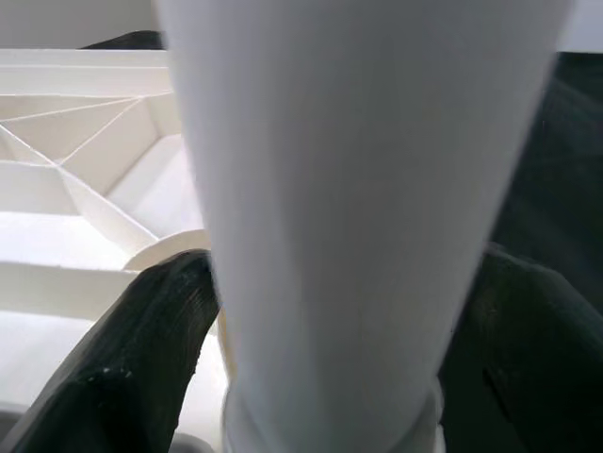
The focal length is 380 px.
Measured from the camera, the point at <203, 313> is 7.8cm away.
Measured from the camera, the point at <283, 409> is 6.6cm away.
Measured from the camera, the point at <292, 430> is 6.8cm away.
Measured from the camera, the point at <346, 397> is 6.1cm away.
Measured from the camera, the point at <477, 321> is 8.1cm away.
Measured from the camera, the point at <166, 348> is 6.6cm away.
